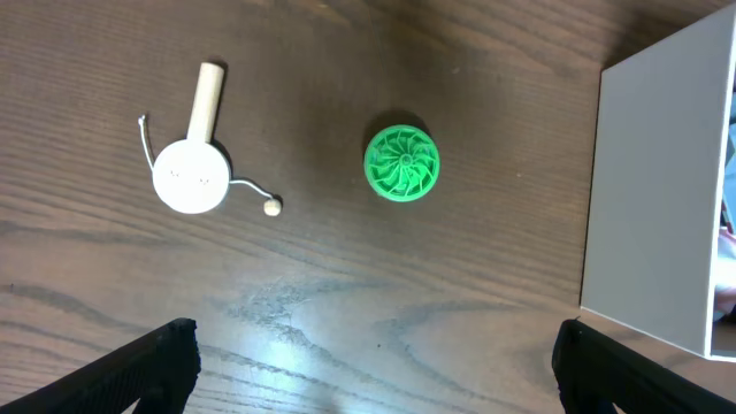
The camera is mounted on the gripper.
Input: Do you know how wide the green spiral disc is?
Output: 0.051 m or so.
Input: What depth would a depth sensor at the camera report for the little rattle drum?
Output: It's roughly 0.254 m from the lens.
